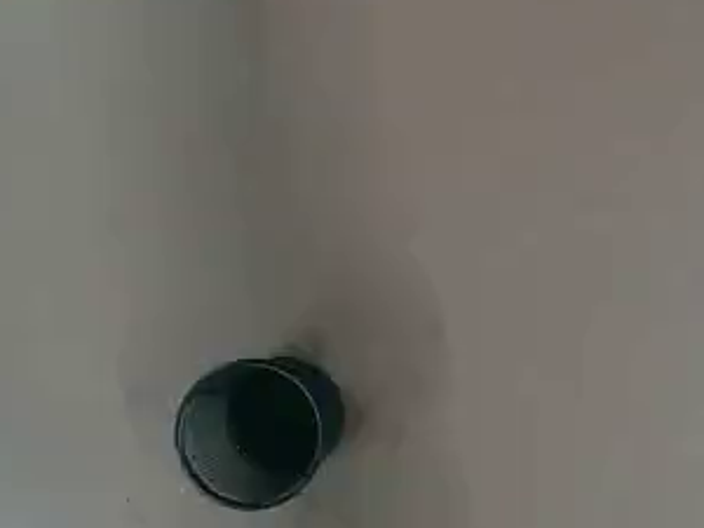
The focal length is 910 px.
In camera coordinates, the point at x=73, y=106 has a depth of 69 cm.
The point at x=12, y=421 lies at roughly 68 cm from the camera.
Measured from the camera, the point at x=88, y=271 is 68 cm away.
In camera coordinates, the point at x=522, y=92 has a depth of 64 cm.
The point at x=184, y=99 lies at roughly 68 cm from the camera.
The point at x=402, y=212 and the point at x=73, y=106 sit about 25 cm from each other.
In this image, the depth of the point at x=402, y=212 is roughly 65 cm.
